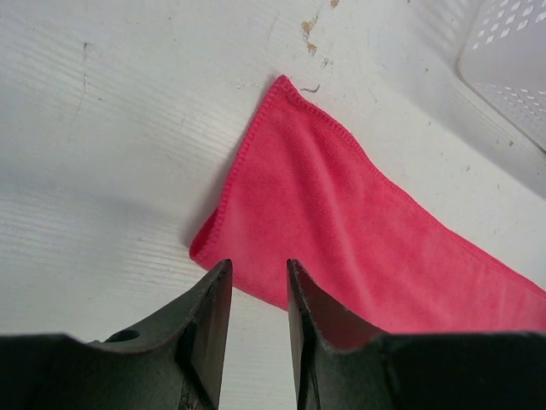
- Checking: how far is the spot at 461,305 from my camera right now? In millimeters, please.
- Somewhere near 375 millimeters.
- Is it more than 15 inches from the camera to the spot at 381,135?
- No.
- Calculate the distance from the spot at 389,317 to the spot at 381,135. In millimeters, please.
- They're about 176 millimeters apart.
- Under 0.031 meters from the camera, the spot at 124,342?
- No.
